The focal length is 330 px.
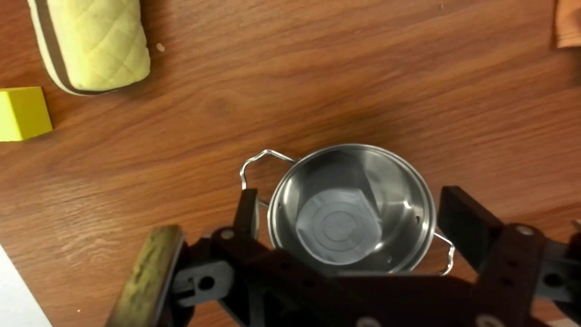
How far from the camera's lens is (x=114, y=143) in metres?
0.237

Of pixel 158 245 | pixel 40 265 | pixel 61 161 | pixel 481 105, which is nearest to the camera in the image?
pixel 158 245

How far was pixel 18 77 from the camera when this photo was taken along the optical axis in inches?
8.89

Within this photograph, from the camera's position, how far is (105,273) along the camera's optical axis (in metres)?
0.277

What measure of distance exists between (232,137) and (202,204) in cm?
5.8

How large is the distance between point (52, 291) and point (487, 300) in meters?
0.336

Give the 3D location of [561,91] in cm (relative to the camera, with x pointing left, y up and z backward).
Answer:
(-16.7, 4.5, -20.7)

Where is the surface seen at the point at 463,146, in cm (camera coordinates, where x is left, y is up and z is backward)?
(-11.4, 1.3, -22.2)

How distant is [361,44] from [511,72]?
9.4cm

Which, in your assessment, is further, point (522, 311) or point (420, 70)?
point (420, 70)

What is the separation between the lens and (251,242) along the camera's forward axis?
0.362 feet

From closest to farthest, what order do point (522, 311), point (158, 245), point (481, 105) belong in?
point (522, 311) → point (158, 245) → point (481, 105)

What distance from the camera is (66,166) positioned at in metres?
0.246

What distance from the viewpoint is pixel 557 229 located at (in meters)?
0.238

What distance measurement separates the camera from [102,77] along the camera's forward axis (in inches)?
6.85

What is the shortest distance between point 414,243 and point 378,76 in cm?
10.5

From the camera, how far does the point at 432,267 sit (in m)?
0.255

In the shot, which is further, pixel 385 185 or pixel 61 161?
pixel 61 161

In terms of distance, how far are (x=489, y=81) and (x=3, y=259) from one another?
39.4 centimetres

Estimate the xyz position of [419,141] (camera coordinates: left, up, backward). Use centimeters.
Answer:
(-8.5, 1.6, -22.3)

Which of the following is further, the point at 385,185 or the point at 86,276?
the point at 86,276

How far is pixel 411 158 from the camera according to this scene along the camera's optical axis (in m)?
0.227

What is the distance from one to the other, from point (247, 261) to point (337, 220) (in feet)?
0.242
